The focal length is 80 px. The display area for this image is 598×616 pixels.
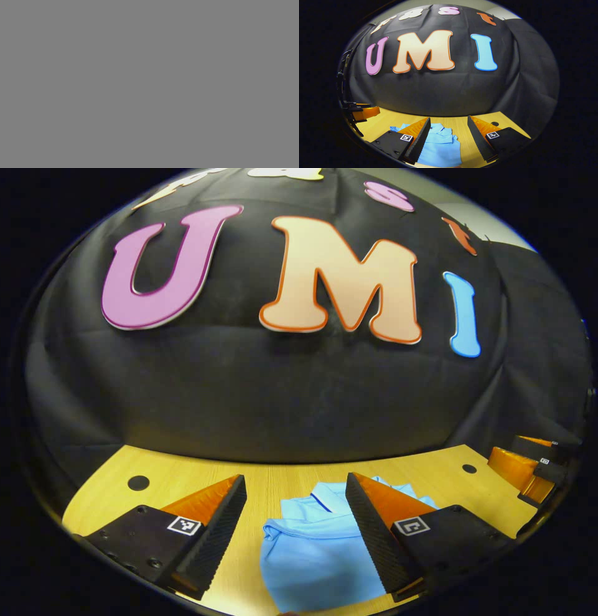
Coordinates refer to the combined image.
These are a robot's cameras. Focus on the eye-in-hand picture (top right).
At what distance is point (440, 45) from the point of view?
0.349 meters

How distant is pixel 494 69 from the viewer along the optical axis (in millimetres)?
403

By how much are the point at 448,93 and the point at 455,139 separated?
0.276 meters

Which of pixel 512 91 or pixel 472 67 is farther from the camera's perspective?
pixel 512 91

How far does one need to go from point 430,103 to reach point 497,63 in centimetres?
51.7

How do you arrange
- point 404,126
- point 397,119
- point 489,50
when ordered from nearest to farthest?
point 404,126 → point 397,119 → point 489,50

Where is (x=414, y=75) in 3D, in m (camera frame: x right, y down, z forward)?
(-0.181, -0.064, 0.360)

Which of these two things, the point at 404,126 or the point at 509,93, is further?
the point at 509,93

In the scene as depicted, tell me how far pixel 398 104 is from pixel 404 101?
7.5cm

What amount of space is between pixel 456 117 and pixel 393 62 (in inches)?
21.26

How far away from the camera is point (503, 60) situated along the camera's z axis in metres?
0.402

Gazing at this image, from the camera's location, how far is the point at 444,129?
316 mm

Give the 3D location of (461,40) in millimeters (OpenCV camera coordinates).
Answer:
(77, -305, 365)

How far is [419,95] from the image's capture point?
39.1 cm

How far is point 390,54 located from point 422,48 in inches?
8.45

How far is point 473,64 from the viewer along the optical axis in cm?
38.7

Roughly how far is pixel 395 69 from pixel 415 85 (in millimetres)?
167

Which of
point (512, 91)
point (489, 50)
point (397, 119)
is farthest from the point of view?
point (512, 91)

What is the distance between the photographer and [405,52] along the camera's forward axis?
32.0cm

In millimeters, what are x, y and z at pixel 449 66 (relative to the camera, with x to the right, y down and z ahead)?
(3, -115, 374)

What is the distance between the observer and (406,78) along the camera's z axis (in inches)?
14.10

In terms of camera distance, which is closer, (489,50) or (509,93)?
(489,50)

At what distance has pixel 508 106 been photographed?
19.84 inches
